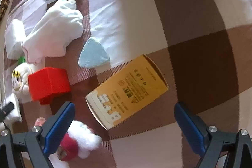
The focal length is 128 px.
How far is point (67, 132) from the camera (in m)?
0.141
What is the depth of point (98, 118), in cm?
13.0
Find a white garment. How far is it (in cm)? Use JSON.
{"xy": [56, 31], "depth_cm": 16.9}
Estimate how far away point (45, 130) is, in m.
0.068
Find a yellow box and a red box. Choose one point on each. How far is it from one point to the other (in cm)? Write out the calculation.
Yellow box: pixel (128, 91), depth: about 12.5 cm
Red box: pixel (49, 84), depth: about 14.7 cm
Offset in the image plane: about 10.4 cm
Depth offset = 14.7 - 12.5 = 2.2 cm
Total distance = sqrt(offset in the image plane^2 + depth offset^2) = sqrt(10.4^2 + 2.2^2) = 10.6 cm
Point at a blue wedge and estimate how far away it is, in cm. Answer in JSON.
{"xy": [93, 53], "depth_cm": 16.2}
